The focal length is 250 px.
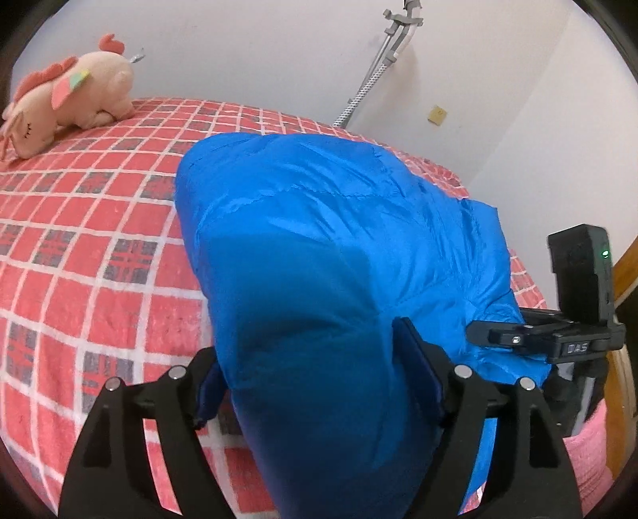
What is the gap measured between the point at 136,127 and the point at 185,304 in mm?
348

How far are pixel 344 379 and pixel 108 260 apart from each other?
19.0 cm

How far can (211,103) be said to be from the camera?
1.433 feet

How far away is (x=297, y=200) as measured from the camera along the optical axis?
129mm

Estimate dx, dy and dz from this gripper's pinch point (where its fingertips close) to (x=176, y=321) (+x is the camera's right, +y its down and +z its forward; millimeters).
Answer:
(-94, 5, 9)

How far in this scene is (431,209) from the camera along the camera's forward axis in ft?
0.525

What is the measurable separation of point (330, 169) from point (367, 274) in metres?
0.074

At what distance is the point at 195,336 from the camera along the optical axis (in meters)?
0.139

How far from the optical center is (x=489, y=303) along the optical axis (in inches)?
6.03

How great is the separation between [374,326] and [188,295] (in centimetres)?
12.8

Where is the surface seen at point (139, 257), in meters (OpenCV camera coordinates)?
(-0.141, -0.004, 0.155)

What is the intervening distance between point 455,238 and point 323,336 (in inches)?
4.94

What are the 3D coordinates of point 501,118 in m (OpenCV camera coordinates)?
(1.026, -0.808, 0.912)

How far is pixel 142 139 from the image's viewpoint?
0.257m

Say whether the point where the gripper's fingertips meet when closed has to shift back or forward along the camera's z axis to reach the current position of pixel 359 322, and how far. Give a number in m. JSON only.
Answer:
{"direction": "back", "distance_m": 0.026}

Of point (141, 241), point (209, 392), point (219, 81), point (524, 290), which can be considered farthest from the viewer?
point (219, 81)

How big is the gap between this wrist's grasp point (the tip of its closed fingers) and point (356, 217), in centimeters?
6.3

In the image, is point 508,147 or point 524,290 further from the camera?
point 508,147

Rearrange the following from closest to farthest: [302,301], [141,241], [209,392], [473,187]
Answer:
[209,392] → [302,301] → [141,241] → [473,187]

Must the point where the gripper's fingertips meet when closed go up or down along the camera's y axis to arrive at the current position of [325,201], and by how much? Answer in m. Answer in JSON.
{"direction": "up", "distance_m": 0.069}

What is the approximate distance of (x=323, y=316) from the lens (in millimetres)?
98

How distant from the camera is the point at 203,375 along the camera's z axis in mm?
74

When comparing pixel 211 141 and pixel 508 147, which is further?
pixel 508 147

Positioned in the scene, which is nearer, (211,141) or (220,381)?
(220,381)

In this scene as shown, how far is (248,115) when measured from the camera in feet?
1.431

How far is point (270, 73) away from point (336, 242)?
2.943 ft

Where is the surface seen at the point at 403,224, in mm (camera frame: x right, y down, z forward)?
(51, -23, 142)
